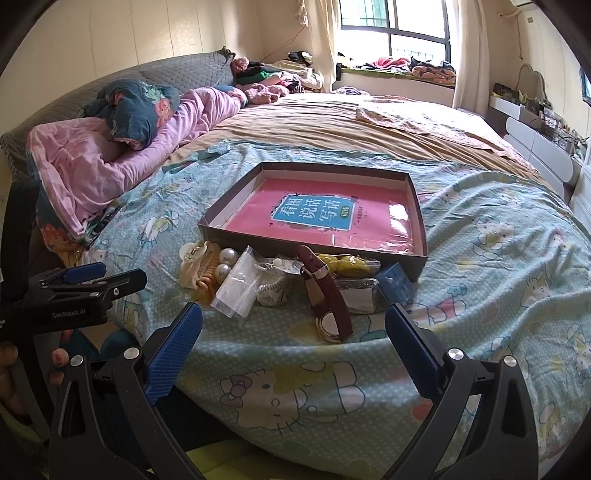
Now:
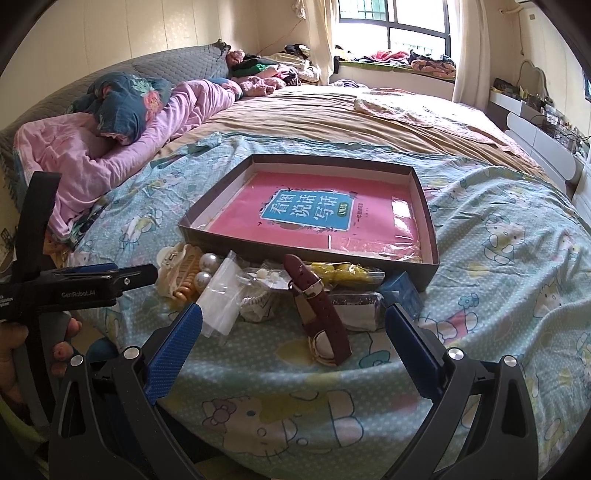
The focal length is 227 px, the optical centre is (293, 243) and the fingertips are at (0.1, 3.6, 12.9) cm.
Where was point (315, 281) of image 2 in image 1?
[322, 266]
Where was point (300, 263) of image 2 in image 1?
[310, 252]
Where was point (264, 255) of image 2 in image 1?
[276, 250]
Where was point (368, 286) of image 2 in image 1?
[366, 274]
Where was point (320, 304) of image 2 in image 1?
[326, 285]
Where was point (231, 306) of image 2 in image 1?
[249, 292]
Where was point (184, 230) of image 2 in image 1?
[203, 229]
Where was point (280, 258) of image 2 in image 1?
[291, 252]
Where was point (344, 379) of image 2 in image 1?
[347, 349]
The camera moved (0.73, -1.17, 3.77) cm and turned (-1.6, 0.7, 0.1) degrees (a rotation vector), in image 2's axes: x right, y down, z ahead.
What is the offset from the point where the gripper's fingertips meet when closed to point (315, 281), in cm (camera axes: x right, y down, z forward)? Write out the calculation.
Same point in image 1: (322, 266)
Lens distortion: small
With the camera's turn undone = (322, 266) rotated by (1.6, -0.7, -0.1) degrees = (319, 260)
Shift in y = 260 - 281 = -21 px
Pixels from centre = 260 - 243 = 17 px
Depth = (focal length × move down - pixels from centre × move ahead) / shift = (227 × (-1.17) - 17 × 3.77) / (-21) = (-265.59 - 64.09) / (-21) = -329.68 / (-21) = 15.7 cm
Right of the camera = (x - centre x) × depth / focal length = (315 - 293) × 15.7 / 227 = 1.5 cm
Down from the camera = (y - centre y) × depth / focal length = (281 - 243) × 15.7 / 227 = 2.6 cm
Offset = (right, down, depth) - fingertips = (1.5, 2.6, 15.7) - (0.1, 3.6, 12.9) = (1.4, -1.0, 2.8) cm
Would closing now pinch that exact spot? no
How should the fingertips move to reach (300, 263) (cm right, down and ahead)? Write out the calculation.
Same point in image 1: (310, 252)
Lens distortion: small
With the camera's turn undone = (310, 252) rotated by (1.6, -0.7, -0.1) degrees = (307, 246)
Shift in y = 246 - 263 = -17 px
Pixels from centre = 246 - 243 = 3 px
Depth = (focal length × move down - pixels from centre × move ahead) / shift = (227 × (-1.17) - 3 × 3.77) / (-17) = (-265.59 - 11.31) / (-17) = -276.9 / (-17) = 16.3 cm
Right of the camera = (x - centre x) × depth / focal length = (300 - 293) × 16.3 / 227 = 0.5 cm
Down from the camera = (y - centre y) × depth / focal length = (263 - 243) × 16.3 / 227 = 1.4 cm
Offset = (right, down, depth) - fingertips = (0.5, 1.4, 16.3) - (0.1, 3.6, 12.9) = (0.4, -2.2, 3.4) cm
Would closing now pinch that exact spot? no
